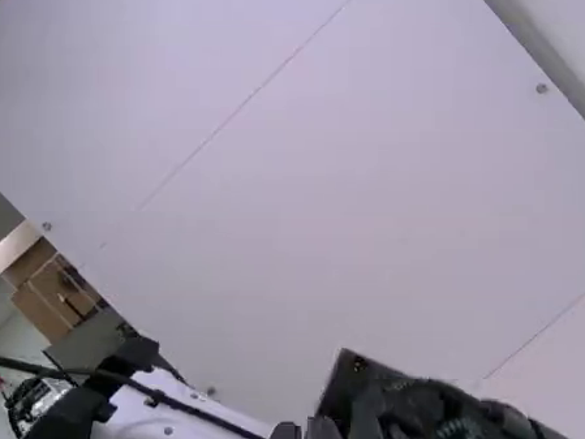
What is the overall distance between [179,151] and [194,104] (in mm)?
78

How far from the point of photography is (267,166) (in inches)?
32.53

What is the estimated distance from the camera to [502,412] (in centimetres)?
20.8

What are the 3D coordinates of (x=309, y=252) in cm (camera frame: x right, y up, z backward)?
(2.8, -5.4, -83.2)

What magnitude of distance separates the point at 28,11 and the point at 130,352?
71.5 cm

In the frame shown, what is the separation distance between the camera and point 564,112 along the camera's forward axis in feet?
2.62

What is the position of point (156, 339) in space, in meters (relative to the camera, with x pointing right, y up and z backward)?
(-0.229, -0.203, -0.856)

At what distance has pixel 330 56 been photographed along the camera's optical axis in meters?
0.81

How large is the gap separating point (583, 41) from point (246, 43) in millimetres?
489

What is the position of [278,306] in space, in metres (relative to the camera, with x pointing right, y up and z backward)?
(-0.023, -0.145, -0.841)

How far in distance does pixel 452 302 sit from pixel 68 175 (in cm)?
66.1

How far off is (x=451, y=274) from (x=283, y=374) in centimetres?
32.5

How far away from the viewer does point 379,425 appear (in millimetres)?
172

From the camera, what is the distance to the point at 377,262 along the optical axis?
2.714ft

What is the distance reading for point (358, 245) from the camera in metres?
0.83

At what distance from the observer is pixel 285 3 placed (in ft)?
2.65

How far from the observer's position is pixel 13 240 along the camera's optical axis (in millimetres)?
2749

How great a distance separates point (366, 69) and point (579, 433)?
583 millimetres
